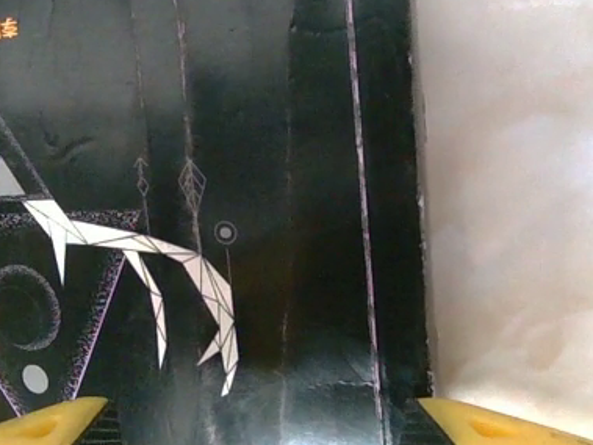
| lens-to-point at 52,196 distance (mm) | 106 |
| distance from camera to the point at 565,146 (mm) | 93 |
| the point at 266,88 depth estimate (mm) | 91 |
